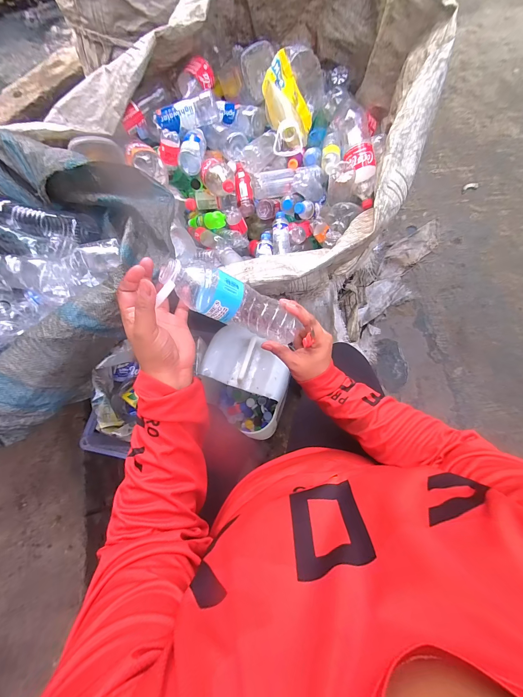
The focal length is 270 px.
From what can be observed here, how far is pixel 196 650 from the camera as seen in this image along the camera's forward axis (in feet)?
0.51

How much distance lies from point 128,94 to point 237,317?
0.89 m

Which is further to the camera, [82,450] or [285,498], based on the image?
[82,450]

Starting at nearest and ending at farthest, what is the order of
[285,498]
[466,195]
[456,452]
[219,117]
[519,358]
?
[285,498] → [456,452] → [219,117] → [519,358] → [466,195]

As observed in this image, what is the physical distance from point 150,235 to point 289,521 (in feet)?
1.78

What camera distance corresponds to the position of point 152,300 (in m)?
0.26

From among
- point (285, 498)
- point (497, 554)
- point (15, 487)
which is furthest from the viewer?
point (15, 487)

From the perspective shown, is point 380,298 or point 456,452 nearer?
point 456,452

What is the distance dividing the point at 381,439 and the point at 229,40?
4.416ft

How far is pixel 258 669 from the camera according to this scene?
0.477ft

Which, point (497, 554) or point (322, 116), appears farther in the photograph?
point (322, 116)

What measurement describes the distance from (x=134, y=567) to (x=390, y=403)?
34.0 cm

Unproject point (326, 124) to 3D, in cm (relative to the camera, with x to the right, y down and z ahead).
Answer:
(23.1, -79.3, 97.1)

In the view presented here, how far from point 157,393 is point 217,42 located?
128.2 cm

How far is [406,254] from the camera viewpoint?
4.204ft

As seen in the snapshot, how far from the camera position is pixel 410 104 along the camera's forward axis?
2.078 feet

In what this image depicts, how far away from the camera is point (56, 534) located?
699mm

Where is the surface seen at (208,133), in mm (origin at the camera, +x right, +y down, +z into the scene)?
(-183, -734, 940)

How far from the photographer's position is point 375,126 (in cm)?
93.7

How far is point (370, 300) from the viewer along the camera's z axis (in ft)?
4.00

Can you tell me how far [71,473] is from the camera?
2.493 ft

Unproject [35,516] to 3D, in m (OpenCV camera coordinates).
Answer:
(-0.596, 0.444, 0.725)

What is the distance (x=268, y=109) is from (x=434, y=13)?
438mm
